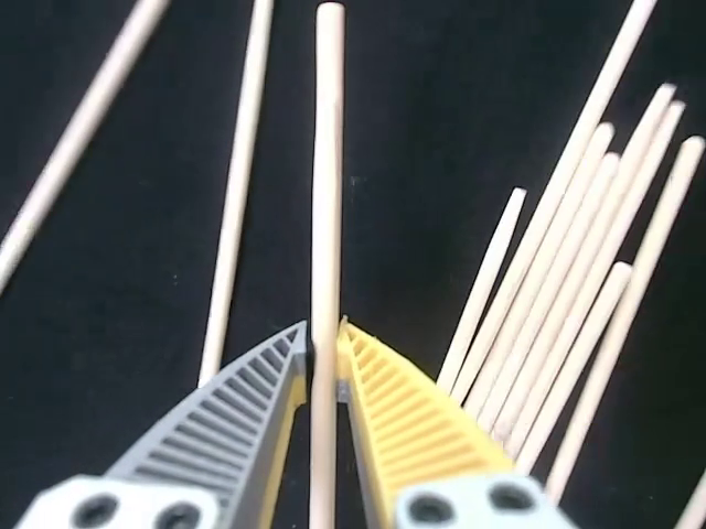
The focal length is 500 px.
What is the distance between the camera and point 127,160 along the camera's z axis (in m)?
0.17

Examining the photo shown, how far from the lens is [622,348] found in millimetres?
163

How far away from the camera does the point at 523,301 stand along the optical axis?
16.1cm

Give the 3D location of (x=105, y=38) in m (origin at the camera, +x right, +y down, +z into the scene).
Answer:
(-0.076, -0.071, 0.162)

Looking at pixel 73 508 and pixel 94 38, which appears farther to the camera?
pixel 94 38

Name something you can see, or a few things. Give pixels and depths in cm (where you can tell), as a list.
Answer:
- loose chopsticks (575, 298): 16.0 cm
- single chopstick (327, 175)

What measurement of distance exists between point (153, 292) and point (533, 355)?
0.424 feet

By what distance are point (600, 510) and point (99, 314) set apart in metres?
0.18

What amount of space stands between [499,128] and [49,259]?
0.16 metres

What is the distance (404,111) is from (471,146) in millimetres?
24

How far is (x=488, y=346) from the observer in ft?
0.54

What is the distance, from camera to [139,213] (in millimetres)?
170

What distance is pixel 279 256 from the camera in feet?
0.55

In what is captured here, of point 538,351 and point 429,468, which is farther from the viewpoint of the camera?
point 538,351

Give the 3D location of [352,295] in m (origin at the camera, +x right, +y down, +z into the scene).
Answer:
(0.004, 0.012, 0.168)

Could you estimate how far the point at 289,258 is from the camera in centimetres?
16.8

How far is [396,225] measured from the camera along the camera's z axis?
164 mm
